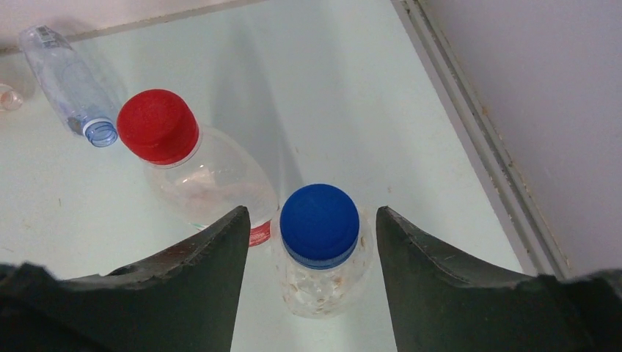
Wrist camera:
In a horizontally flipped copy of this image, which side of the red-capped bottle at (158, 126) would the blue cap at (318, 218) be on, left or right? left
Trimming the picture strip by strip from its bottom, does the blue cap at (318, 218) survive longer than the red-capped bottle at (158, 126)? no
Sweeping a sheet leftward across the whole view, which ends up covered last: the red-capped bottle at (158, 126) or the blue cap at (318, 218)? the red-capped bottle
